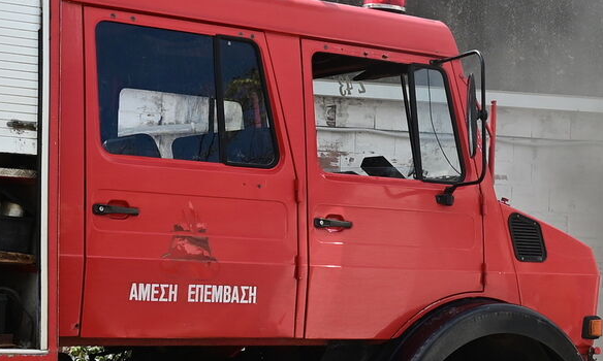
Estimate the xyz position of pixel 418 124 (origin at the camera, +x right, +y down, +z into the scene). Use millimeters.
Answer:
(584, -280, 6405)

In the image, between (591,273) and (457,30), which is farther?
(457,30)

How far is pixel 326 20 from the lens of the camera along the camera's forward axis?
20.2 feet

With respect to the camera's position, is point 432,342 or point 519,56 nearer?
point 432,342

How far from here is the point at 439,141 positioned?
642 centimetres

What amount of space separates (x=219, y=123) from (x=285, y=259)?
0.67 m

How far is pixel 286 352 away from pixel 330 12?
1656 mm

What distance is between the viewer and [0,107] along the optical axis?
4850 mm

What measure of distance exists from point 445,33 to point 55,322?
2.74m

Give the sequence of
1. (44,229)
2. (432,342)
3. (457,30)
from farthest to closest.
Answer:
(457,30)
(432,342)
(44,229)

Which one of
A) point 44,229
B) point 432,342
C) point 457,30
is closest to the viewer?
point 44,229

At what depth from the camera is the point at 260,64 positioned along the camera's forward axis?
5.89 m

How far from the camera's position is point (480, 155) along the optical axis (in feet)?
21.2

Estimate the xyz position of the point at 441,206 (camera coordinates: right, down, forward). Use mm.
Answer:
(687, 130, 6298)

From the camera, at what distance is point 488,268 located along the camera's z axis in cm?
641

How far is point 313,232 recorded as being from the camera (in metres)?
5.85

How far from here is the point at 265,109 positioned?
5.87 meters

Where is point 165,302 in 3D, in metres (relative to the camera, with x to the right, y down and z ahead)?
(-0.57, 0.51, 5.38)

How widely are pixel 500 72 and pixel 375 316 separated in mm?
5476

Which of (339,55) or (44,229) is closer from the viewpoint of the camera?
(44,229)

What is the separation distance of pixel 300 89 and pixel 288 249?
78cm

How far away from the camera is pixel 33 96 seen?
4.93 meters

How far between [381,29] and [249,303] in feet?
5.27
